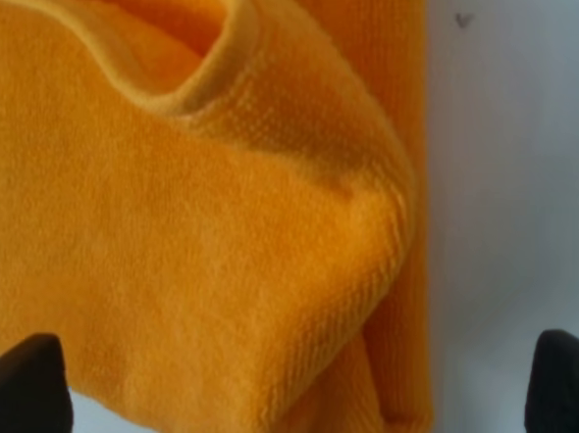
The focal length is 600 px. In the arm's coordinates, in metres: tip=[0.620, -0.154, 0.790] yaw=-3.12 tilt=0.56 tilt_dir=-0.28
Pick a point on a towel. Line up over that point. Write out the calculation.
Towel: pixel (193, 187)
Where the gripper would land: (318, 322)
Error right in the image ≈ -0.049 m
Error up in the image ≈ 0.021 m
Image right, in the arm's axes = (cos(yaw), sin(yaw)) = (cos(-3.12), sin(-3.12)) = (-1.000, -0.022)
Image up, in the arm's axes = (-sin(yaw), cos(yaw)) = (0.022, -1.000)
Move = error right × image right + error up × image up = -0.049 × (-1.000, -0.022) + 0.021 × (0.022, -1.000) = (0.049, -0.020) m
Goal = tip + move = (0.620, -0.154) + (0.049, -0.020) = (0.669, -0.174) m
Distance to move = √(0.049² + (-0.020)²) = 0.053 m
Already lined up (within 0.02 m)? 0.053 ≥ 0.02, so no
